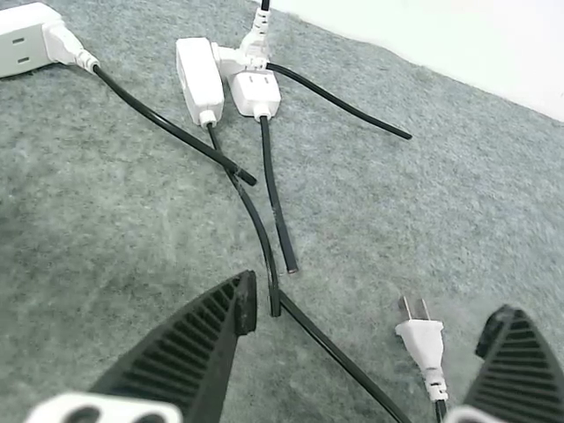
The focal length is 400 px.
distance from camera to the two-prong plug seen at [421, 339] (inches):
8
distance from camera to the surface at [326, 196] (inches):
10
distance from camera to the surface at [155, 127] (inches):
9
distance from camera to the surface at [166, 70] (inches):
11
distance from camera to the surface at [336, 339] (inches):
8
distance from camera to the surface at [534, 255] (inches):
10
